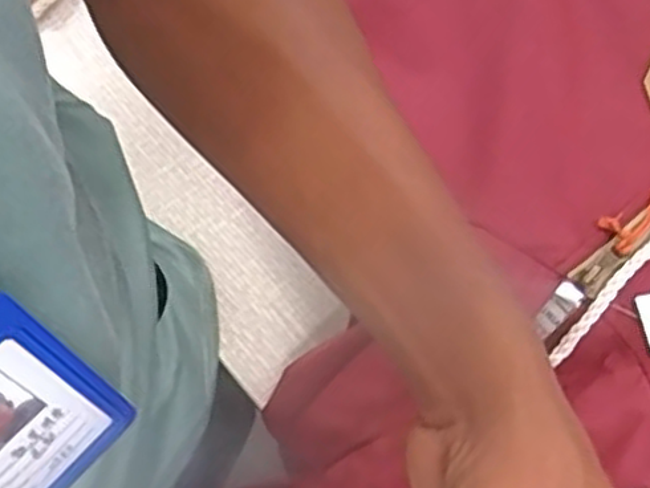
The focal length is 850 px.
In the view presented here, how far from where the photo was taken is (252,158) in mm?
313

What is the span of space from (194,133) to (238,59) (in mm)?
49

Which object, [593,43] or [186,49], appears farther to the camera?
[593,43]

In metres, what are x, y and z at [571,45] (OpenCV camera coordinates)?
(0.136, -0.109, 0.472)

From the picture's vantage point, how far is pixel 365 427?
440 mm

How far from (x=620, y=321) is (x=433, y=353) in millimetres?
181

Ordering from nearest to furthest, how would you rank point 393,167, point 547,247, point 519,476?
point 519,476, point 393,167, point 547,247

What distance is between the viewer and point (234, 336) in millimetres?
518

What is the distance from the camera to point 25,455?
0.301 m

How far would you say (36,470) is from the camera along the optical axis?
0.310 meters

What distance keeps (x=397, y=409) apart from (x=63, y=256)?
0.204 meters

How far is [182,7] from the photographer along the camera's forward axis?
0.302 m

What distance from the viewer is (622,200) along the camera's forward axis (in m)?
0.440

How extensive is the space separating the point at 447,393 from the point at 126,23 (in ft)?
0.591

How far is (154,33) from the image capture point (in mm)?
320

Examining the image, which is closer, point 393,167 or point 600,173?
point 393,167

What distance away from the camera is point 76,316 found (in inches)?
11.71

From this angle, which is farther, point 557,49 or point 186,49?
point 557,49

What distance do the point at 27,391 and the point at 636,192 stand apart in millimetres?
316

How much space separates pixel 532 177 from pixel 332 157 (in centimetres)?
18.5

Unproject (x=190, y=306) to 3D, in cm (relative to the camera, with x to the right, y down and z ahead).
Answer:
(-7.2, 3.5, 47.3)

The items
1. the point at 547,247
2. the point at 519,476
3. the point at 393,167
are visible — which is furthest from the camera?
the point at 547,247

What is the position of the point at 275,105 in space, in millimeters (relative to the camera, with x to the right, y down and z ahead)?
(-16, -46, 296)
